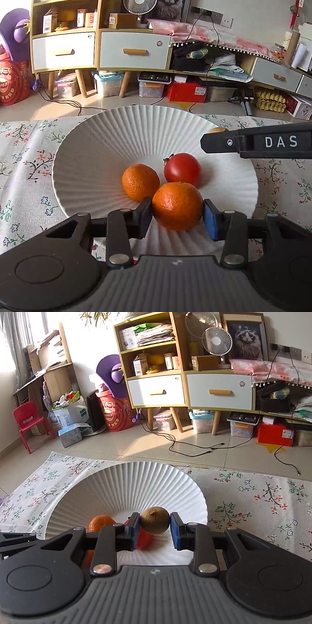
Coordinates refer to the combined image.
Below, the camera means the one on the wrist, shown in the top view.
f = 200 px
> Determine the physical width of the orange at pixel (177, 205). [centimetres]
3.5 centimeters
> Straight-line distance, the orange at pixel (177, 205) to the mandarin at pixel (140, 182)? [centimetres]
5.7 centimeters
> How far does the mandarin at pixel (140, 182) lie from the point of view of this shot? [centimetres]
17.1 centimeters
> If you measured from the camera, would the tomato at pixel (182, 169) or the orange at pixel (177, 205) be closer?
the orange
